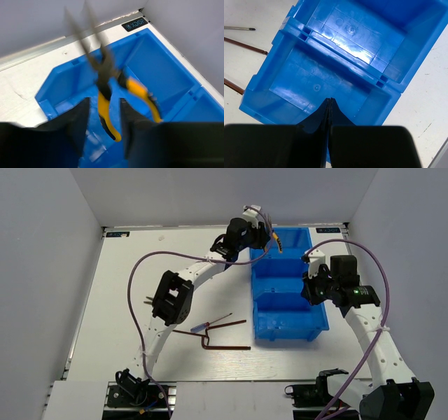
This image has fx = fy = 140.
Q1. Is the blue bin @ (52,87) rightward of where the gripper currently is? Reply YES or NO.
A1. NO.

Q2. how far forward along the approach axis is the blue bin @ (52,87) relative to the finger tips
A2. 39mm.

